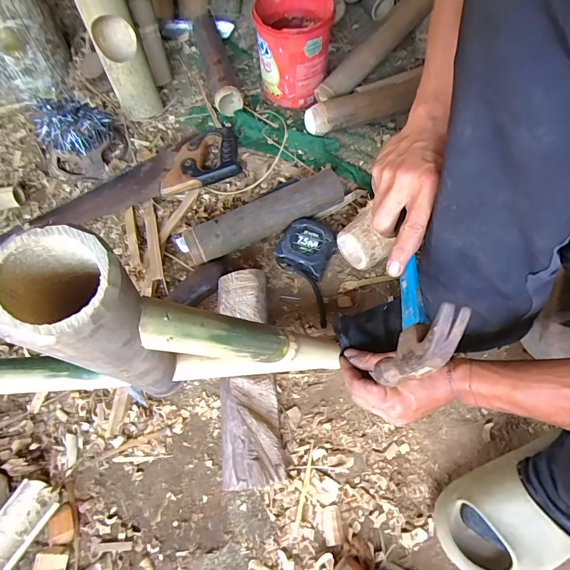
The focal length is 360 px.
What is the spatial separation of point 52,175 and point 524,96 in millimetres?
740

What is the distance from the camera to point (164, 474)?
1.475ft

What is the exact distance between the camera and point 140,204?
619 millimetres

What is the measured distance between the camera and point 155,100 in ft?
2.204

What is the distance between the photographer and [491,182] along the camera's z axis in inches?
10.24

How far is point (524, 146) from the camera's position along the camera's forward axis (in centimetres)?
22.1

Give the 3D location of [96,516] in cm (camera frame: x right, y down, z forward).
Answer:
(-22.5, 27.6, 42.9)

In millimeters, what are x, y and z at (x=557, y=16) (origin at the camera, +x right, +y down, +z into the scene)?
(128, -127, 170)

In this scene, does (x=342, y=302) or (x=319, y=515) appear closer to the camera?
(x=319, y=515)

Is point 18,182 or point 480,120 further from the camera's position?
point 18,182

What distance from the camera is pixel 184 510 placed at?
1.420 ft

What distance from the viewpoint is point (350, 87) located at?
0.708 meters

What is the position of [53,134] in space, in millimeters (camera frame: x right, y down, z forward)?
(-390, -253, 606)

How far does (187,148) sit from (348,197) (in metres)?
0.308

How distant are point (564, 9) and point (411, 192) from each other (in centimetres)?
17.0

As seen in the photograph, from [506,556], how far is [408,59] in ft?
2.906

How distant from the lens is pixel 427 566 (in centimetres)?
40.8

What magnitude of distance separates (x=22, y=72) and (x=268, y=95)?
465mm

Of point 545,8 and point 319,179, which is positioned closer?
point 545,8

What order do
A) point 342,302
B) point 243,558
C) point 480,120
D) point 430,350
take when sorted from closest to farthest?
point 480,120 → point 430,350 → point 243,558 → point 342,302

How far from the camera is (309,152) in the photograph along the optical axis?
0.661m

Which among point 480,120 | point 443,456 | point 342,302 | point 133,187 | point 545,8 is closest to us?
point 545,8

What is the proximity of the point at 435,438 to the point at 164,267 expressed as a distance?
0.467 metres
